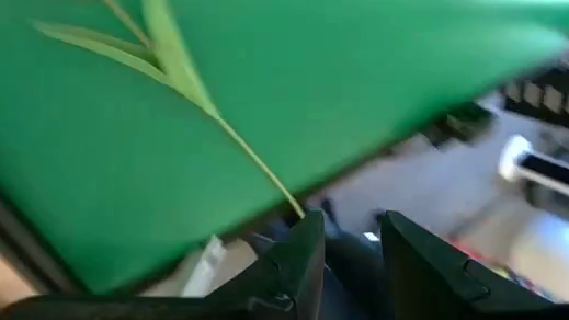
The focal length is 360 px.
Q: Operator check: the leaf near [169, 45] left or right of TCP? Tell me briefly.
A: left
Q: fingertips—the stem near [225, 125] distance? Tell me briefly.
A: I'd put it at 20.5 centimeters.
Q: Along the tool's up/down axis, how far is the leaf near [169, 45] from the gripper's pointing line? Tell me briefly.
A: Should be 4.8 centimeters up.
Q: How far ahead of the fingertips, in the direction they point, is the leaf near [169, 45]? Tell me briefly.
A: Looks like 15.5 centimeters.
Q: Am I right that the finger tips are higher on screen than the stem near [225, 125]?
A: No.
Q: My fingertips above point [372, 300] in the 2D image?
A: Yes.
